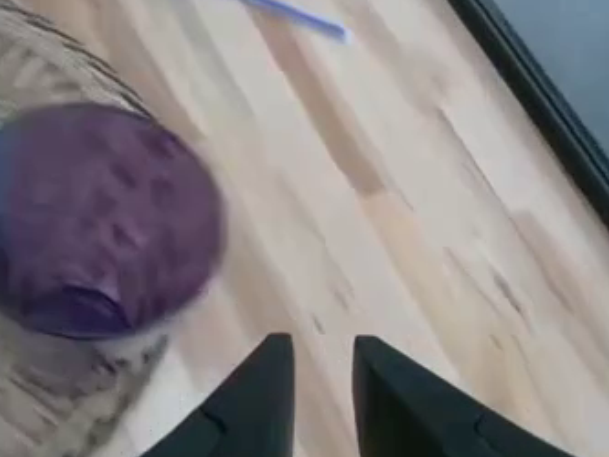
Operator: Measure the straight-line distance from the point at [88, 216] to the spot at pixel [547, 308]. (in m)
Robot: ~0.385 m
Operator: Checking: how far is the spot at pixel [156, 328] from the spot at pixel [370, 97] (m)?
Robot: ~0.361 m
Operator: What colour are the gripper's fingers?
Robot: Black or dark grey
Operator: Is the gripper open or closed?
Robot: Open
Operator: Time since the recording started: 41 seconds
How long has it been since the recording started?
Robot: 41 seconds
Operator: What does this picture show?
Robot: A blurry close-up from above of a light wooden surface, with a rounded purple object on something that looks woven at the left and dark gripper fingers at the bottom.
